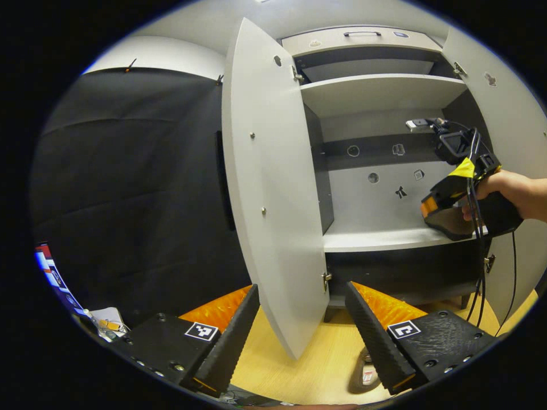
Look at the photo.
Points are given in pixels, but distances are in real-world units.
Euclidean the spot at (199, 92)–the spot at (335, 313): 1.362 m
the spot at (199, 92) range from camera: 0.799 m
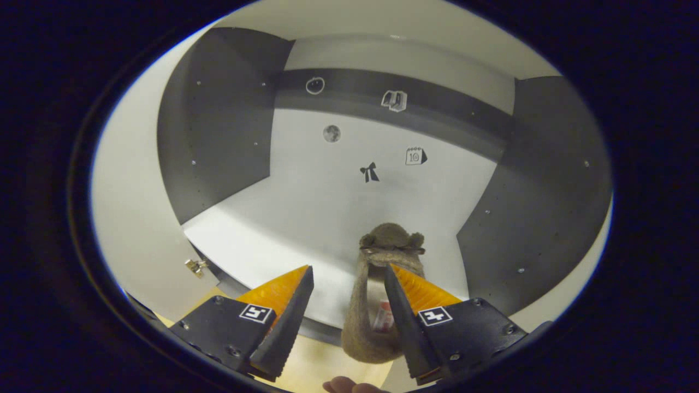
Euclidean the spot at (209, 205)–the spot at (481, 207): 0.532 m
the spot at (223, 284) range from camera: 0.290 m
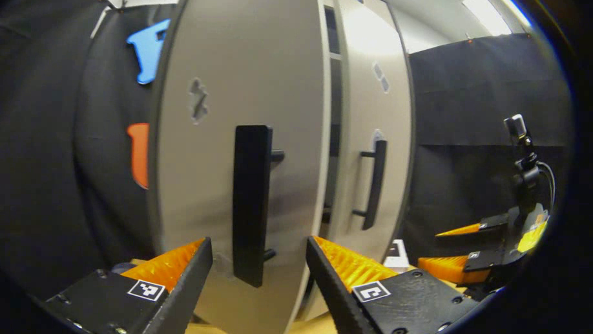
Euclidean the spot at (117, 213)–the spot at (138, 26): 0.951 m
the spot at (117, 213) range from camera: 0.578 m
